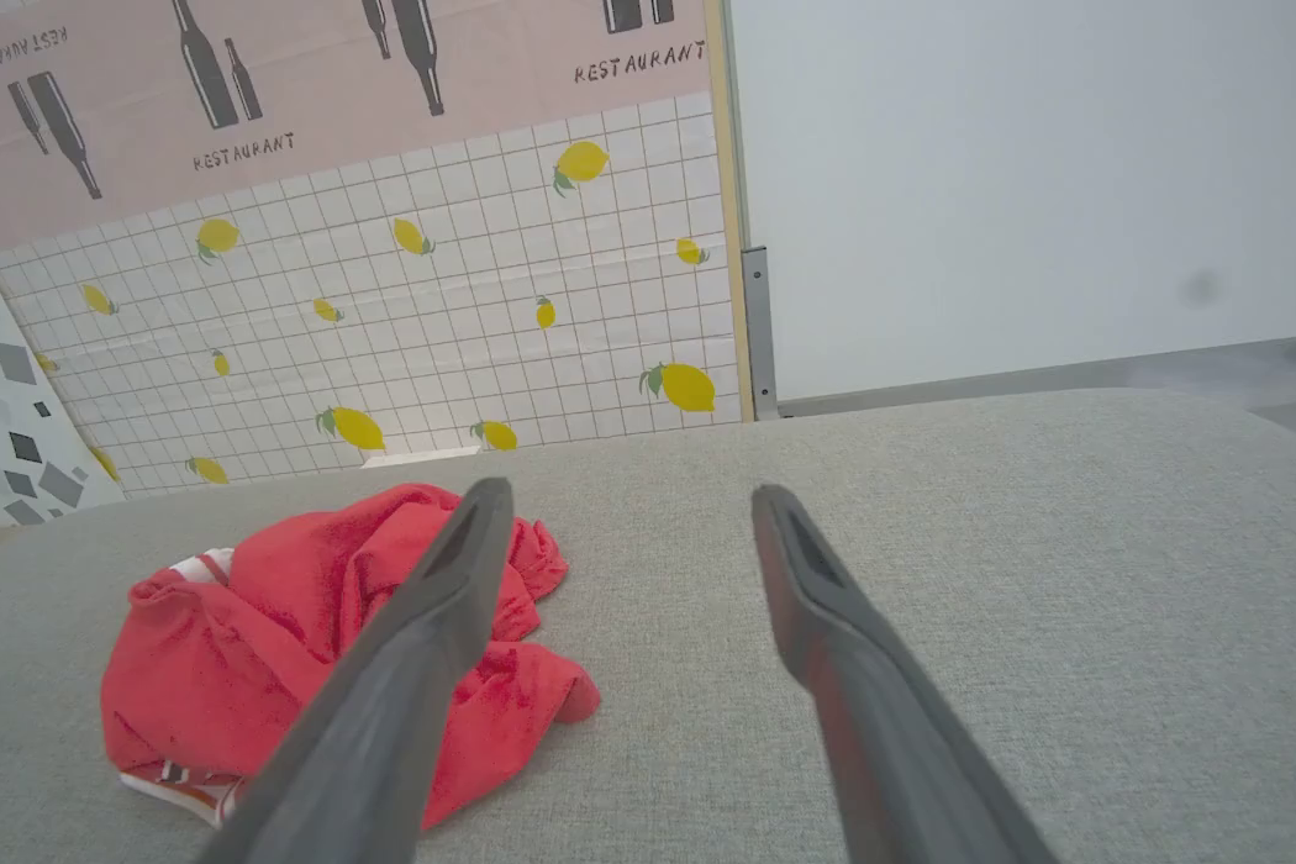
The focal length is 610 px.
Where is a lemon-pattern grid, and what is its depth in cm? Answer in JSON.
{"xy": [398, 263], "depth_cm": 93.4}
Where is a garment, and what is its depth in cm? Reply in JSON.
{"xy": [249, 615], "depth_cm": 23.1}
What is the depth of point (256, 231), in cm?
93.0
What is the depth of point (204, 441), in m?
1.12
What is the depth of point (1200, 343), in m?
1.04
